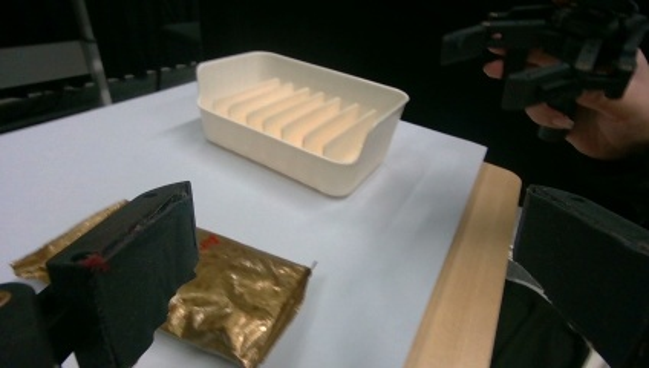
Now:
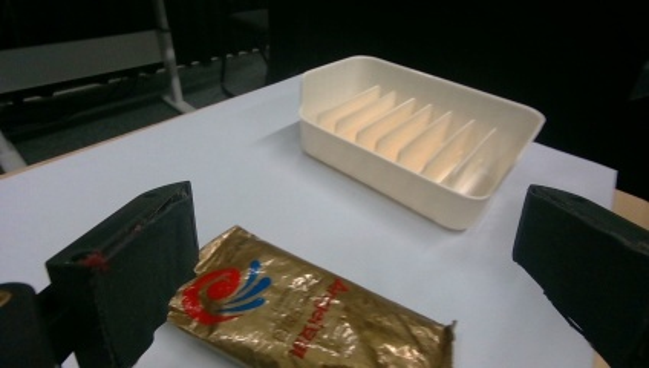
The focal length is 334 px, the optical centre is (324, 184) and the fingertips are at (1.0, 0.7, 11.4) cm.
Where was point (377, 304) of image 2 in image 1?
[244, 251]
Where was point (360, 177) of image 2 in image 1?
[255, 157]
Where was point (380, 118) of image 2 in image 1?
[270, 104]
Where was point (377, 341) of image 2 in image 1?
[236, 278]
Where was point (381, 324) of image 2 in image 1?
[244, 266]
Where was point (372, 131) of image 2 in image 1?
[262, 113]
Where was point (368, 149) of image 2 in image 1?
[255, 129]
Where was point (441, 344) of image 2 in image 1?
[299, 279]
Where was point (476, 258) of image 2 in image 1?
[352, 218]
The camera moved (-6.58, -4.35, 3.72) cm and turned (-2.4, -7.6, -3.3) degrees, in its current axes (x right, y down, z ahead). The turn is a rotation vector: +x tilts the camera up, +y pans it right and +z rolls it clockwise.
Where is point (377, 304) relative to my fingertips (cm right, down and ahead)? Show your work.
Same point in image 1: (244, 251)
Lens distortion: small
Without the rotation = (244, 251) rotated by (2.4, 7.6, 3.3) degrees = (287, 232)
Disparity in x = 287 - 377 = -90 px
Pixels from centre = 287 - 324 = -37 px
Depth = (focal length × move right - pixels from centre × move ahead) / disparity = (334 × (-6.58) - (-37) × 3.72) / (-90) = (-2197.72 - (-137.64)) / (-90) = -2060.08 / (-90) = 22.9 cm
Right of the camera = (x - centre x) × depth / focal length = (377 - 324) × 22.9 / 334 = 3.6 cm
Down from the camera = (y - centre y) × depth / focal length = (304 - 184) × 22.9 / 334 = 8.2 cm
Offset = (right, down, depth) - fingertips = (3.6, 8.2, 22.9) - (1.0, 0.7, 11.4) = (2.6, 7.5, 11.5) cm
Between the fingers? no
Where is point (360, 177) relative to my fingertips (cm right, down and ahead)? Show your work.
Same point in image 1: (255, 157)
Lens distortion: small
Without the rotation = (255, 157) rotated by (2.4, 7.6, 3.3) degrees = (302, 141)
Disparity in x = 302 - 360 = -58 px
Pixels from centre = 302 - 324 = -22 px
Depth = (focal length × move right - pixels from centre × move ahead) / disparity = (334 × (-6.58) - (-22) × 3.72) / (-58) = (-2197.72 - (-81.84)) / (-58) = -2115.88 / (-58) = 36.5 cm
Right of the camera = (x - centre x) × depth / focal length = (360 - 324) × 36.5 / 334 = 3.9 cm
Down from the camera = (y - centre y) × depth / focal length = (177 - 184) × 36.5 / 334 = -0.8 cm
Offset = (right, down, depth) - fingertips = (3.9, -0.8, 36.5) - (1.0, 0.7, 11.4) = (2.9, -1.5, 25.1) cm
Between the fingers? no
